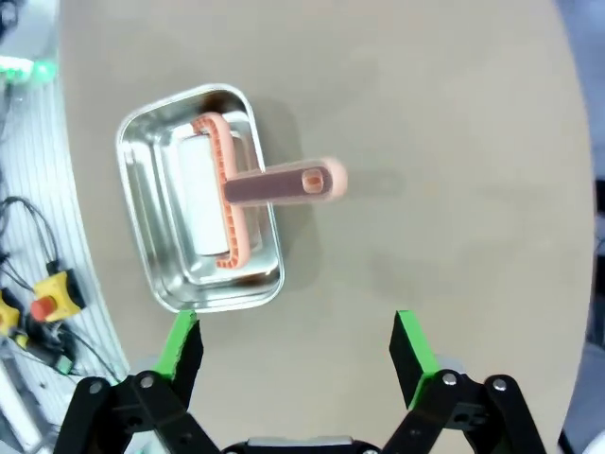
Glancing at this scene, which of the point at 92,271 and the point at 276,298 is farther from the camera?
the point at 92,271

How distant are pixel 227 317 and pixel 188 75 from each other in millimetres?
256

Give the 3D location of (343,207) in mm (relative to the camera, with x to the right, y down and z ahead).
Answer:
(38, -24, 322)

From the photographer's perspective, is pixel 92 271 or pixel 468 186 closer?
pixel 468 186

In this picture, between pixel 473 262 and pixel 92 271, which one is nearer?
pixel 473 262

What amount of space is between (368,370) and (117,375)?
1.640ft

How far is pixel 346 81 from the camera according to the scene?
299 mm

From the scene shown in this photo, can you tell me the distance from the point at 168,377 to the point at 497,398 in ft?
0.328

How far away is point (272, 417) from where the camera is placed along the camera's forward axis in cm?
37.6

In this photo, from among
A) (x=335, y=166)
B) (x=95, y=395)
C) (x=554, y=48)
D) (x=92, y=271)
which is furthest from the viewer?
(x=92, y=271)

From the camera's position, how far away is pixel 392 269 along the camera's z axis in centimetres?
32.9

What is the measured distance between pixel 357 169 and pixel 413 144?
0.194 ft

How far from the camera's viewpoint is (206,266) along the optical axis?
34.5cm

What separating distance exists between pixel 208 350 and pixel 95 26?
1.349 feet

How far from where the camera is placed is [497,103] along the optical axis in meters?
0.287

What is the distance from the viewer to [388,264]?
1.077 ft

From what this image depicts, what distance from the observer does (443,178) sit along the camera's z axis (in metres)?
0.308

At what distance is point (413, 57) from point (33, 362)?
943 millimetres

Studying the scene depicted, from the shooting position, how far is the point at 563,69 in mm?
268

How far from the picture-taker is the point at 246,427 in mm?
384

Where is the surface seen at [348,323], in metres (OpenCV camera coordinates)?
(0.046, 0.094, 0.344)

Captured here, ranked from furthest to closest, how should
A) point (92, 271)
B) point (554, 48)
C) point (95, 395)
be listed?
point (92, 271) > point (554, 48) > point (95, 395)

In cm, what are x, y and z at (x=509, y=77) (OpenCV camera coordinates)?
(21.0, -15.9, 28.0)
